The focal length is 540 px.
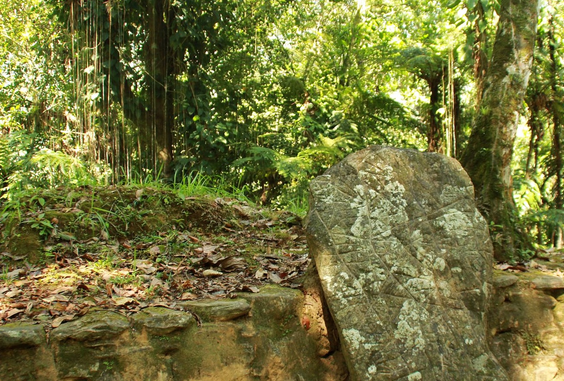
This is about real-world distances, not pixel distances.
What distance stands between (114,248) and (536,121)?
23.8 ft

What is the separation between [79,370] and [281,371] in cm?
103

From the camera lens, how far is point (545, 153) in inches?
395

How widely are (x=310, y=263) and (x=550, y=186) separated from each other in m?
7.90

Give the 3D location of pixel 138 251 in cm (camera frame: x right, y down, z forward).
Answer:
(-99, 43, 381)

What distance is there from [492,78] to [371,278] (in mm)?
2467

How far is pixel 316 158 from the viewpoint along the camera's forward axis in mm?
7794

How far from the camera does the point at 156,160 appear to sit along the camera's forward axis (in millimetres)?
7229

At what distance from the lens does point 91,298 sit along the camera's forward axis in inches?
118

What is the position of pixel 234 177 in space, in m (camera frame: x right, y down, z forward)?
(-0.62, -0.17, 7.31)

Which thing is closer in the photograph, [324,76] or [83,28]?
[83,28]

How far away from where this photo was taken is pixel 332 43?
969 cm

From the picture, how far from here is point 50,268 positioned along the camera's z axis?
3.44 m

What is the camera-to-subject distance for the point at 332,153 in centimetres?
770

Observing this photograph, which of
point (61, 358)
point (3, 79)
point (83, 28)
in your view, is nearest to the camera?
point (61, 358)

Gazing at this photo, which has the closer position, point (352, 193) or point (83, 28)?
point (352, 193)

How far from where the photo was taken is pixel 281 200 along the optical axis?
24.1ft

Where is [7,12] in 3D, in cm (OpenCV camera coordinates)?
(-476, -309, 1000)

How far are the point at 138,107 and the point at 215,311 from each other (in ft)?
15.3

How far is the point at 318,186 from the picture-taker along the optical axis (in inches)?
126

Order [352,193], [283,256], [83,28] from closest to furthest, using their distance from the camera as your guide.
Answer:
[352,193]
[283,256]
[83,28]

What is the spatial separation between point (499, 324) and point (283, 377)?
1.49m

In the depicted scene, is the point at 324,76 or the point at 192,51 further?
the point at 324,76
